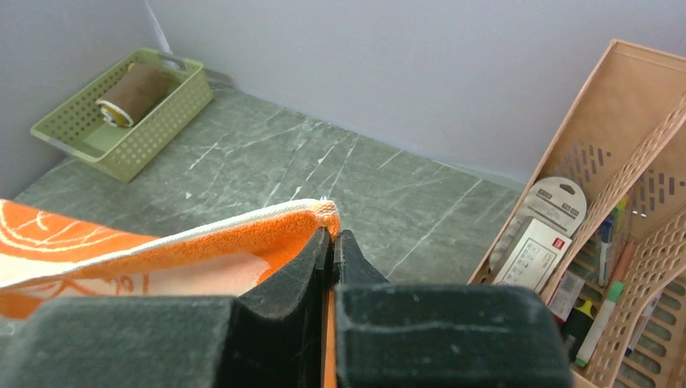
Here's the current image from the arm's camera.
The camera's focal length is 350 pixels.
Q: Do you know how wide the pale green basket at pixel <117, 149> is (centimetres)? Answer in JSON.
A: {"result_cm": 29.8}
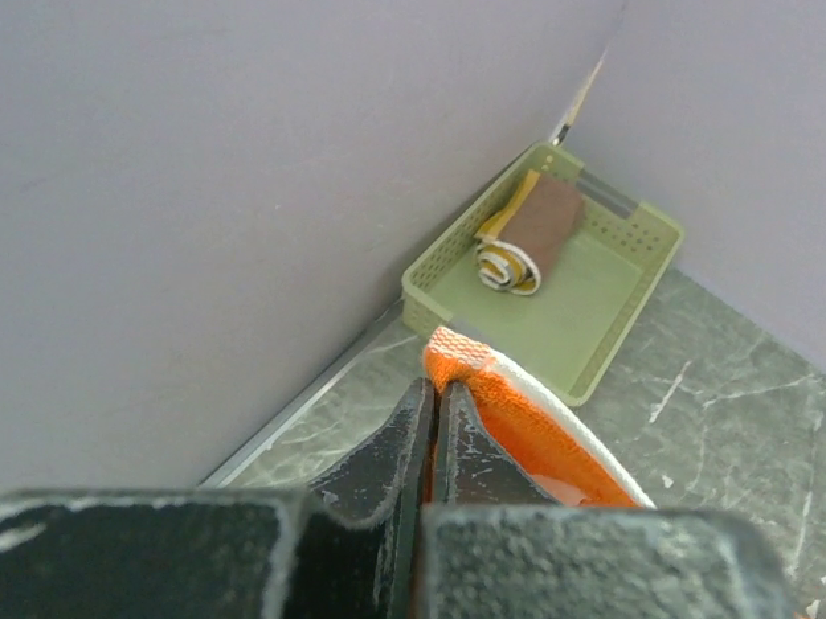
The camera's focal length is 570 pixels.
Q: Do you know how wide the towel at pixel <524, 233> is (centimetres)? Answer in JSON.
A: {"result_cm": 8.1}
